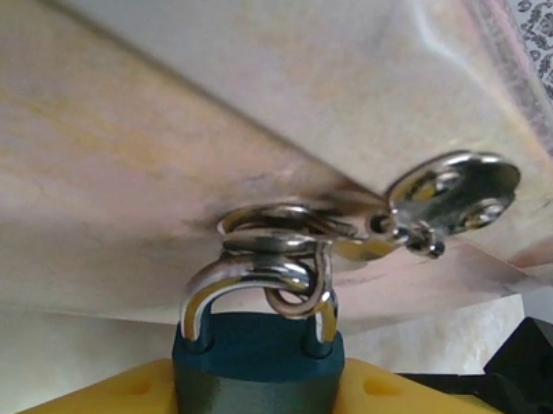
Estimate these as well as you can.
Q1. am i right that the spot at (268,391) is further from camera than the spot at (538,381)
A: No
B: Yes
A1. A: No

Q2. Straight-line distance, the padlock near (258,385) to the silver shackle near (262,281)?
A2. 1.7 centimeters.

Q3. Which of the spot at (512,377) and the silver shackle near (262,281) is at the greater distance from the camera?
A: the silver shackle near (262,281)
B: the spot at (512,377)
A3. B: the spot at (512,377)

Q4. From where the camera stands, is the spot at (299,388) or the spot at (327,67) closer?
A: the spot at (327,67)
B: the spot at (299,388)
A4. A: the spot at (327,67)

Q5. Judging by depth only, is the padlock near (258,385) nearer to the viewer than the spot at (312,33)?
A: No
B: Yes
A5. A: No

